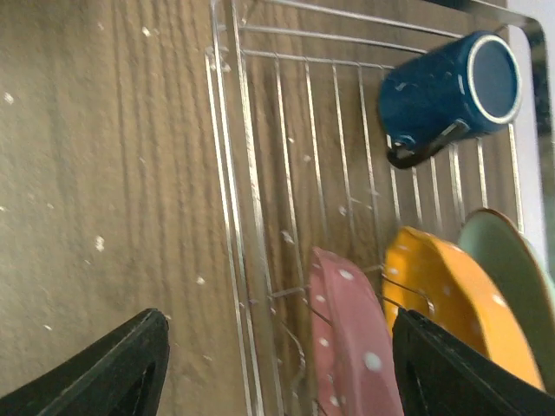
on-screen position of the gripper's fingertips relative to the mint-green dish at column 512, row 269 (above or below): below
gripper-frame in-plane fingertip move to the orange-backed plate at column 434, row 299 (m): right by 0.116, then down by 0.098
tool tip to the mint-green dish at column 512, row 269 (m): 0.233
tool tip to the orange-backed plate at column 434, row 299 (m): 0.200
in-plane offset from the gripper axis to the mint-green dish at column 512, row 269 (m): right by 0.172, then down by 0.076
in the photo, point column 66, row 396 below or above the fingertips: below
